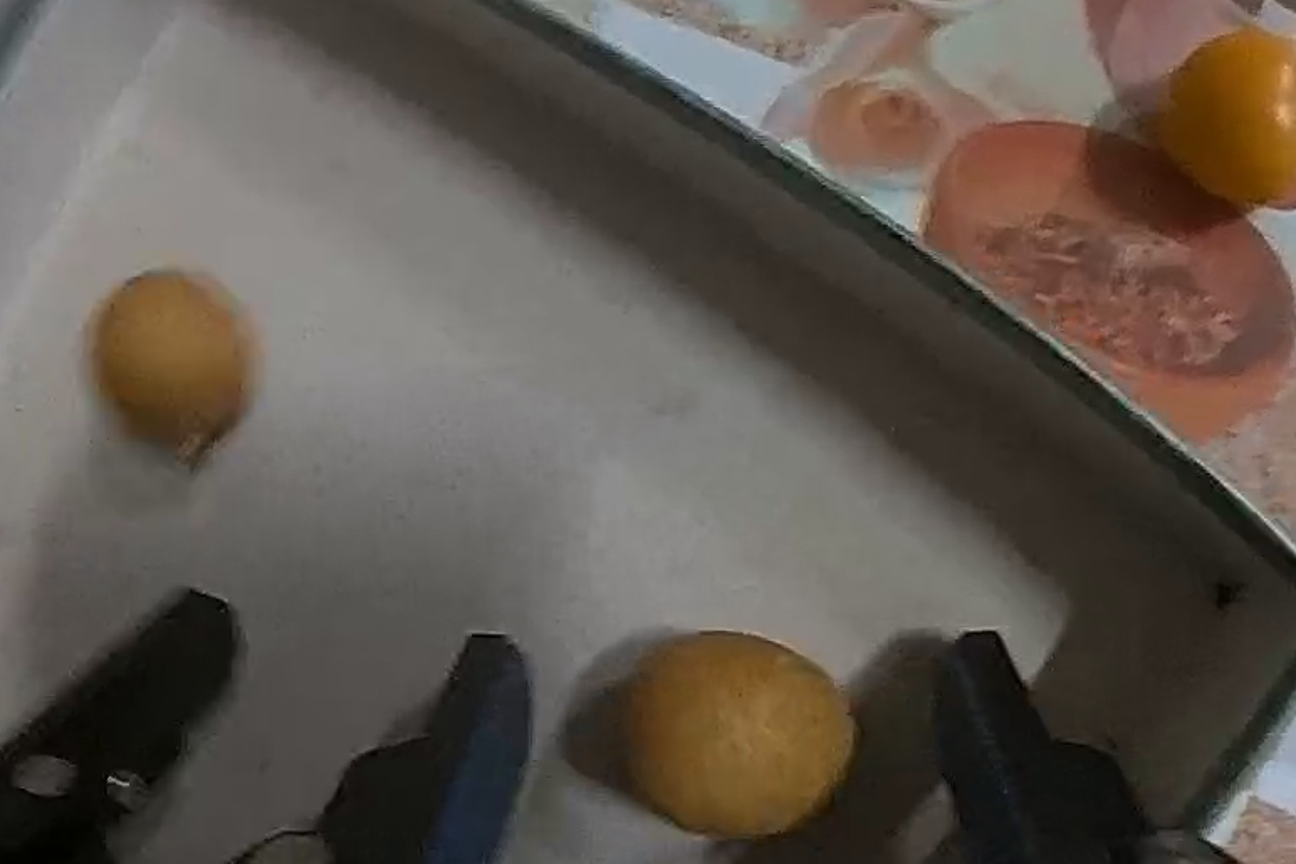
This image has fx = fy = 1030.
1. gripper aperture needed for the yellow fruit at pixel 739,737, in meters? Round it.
~0.03 m
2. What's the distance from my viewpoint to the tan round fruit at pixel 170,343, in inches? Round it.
~5 in
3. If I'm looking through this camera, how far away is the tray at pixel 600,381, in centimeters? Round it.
~14 cm
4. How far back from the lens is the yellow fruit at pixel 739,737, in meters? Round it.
~0.11 m
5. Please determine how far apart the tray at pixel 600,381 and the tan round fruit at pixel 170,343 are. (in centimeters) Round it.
~6 cm
